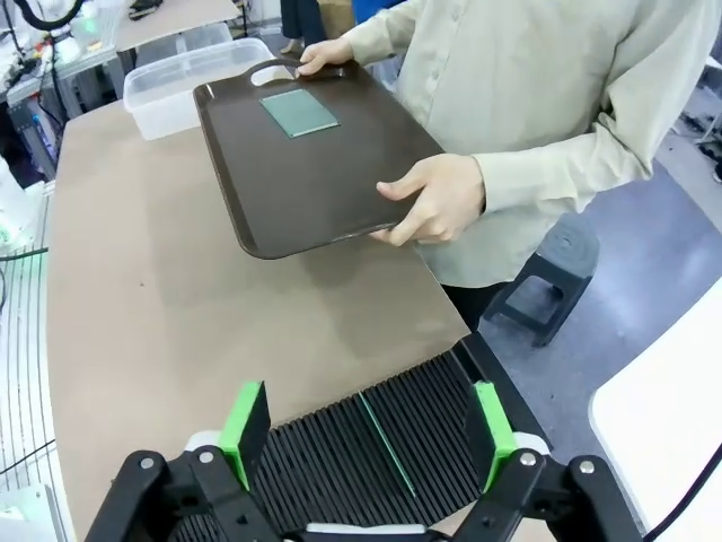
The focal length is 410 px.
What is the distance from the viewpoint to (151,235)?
1.972 feet

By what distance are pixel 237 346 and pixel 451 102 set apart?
438 mm

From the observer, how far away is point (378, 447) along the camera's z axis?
430 mm

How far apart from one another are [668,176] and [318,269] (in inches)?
116.99

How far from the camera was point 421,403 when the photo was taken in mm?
462

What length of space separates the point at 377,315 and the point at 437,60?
1.202ft

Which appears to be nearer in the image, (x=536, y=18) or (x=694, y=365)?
(x=536, y=18)

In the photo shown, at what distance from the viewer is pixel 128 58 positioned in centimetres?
153.3

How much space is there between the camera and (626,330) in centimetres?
156.9

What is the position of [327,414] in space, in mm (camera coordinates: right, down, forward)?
(-38, 153, 447)

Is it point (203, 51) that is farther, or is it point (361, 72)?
point (203, 51)

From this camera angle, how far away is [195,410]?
17.91 inches

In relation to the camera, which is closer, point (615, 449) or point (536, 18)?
point (536, 18)

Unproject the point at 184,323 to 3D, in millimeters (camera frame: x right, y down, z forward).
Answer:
(-244, 58, 520)

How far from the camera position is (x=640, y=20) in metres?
0.31

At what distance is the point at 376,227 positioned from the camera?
17.20 inches

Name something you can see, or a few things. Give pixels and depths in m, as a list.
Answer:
- rack (337, 462): 0.419 m
- PCB (299, 111): 0.566 m

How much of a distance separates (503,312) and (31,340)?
1533 millimetres
